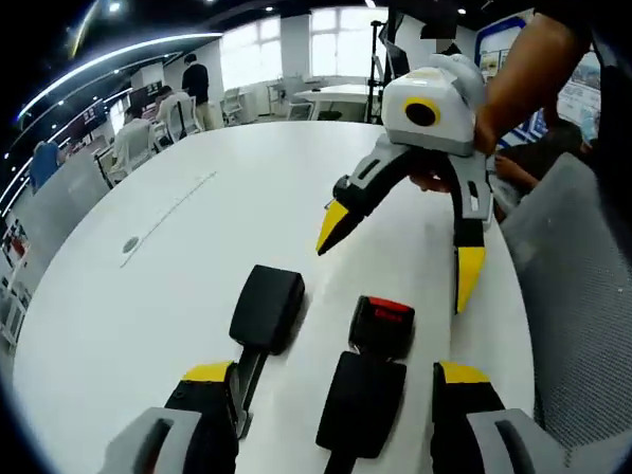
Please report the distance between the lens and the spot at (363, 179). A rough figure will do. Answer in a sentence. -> Looking through the camera, the spot at (363, 179) is about 19 cm away.
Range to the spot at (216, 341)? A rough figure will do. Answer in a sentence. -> The spot at (216, 341) appears at a camera distance of 18 cm.
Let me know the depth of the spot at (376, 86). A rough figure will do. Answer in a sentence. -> Seen from the camera, the spot at (376, 86) lies at a depth of 138 cm.
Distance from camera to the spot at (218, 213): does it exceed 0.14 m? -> Yes.
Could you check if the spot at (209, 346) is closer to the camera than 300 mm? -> Yes.
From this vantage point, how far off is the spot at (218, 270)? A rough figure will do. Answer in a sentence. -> Along the camera's viewing axis, the spot at (218, 270) is 25 cm out.
